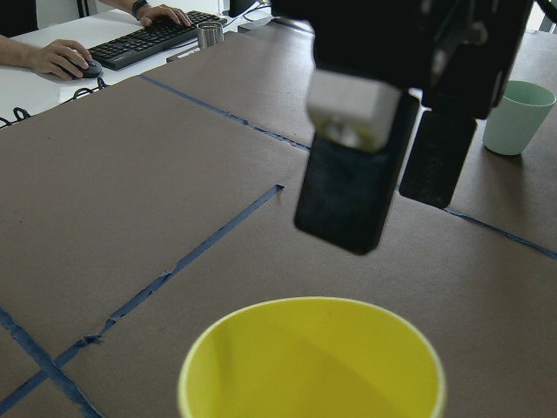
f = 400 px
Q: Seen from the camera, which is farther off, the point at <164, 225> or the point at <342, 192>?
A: the point at <164, 225>
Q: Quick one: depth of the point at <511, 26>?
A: approximately 6.0 inches
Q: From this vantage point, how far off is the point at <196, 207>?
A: approximately 18.7 inches
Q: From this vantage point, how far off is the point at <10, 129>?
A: approximately 23.5 inches
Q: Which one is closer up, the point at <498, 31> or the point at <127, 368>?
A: the point at <498, 31>
